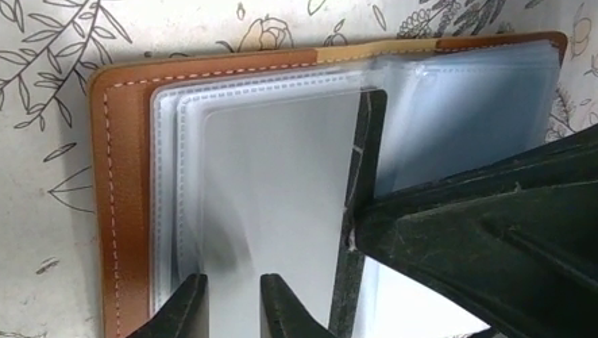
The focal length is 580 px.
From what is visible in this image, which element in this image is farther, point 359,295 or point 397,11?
point 359,295

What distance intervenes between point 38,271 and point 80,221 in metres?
0.01

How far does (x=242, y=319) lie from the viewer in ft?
0.54

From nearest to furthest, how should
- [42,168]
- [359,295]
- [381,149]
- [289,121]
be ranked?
[42,168]
[289,121]
[381,149]
[359,295]

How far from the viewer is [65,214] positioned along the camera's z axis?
129mm

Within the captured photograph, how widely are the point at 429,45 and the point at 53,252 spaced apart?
11.8 centimetres

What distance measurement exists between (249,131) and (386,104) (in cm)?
4.3

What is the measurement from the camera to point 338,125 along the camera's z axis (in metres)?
0.16

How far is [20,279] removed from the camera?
128mm

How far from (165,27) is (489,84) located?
4.03 inches

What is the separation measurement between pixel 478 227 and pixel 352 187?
35 millimetres

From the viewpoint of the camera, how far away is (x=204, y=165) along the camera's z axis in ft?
0.45

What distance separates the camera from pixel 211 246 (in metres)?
0.15

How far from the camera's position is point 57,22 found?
4.52 inches

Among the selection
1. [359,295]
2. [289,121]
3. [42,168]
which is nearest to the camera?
[42,168]

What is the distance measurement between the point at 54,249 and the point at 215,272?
4.2cm

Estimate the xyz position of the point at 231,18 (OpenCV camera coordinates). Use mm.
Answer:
(-16, -35, 137)

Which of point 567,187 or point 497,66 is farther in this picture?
point 497,66

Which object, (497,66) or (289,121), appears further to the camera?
(497,66)

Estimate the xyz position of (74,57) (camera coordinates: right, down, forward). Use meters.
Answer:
(-0.047, -0.023, 0.119)

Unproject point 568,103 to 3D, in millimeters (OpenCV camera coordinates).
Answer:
(102, -24, 231)

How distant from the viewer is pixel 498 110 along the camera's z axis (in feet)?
0.62

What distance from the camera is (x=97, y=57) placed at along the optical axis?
122 mm
